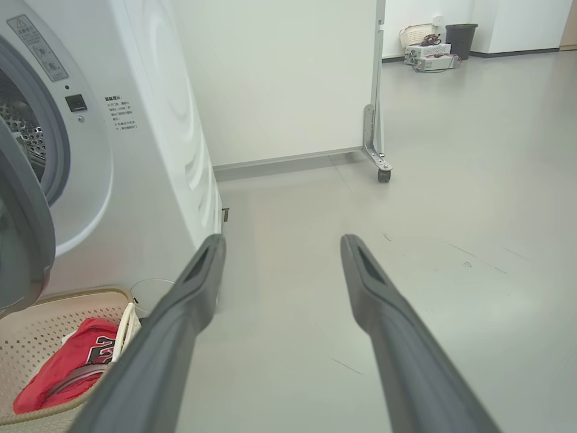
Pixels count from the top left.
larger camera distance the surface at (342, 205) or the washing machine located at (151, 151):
The surface at (342, 205).
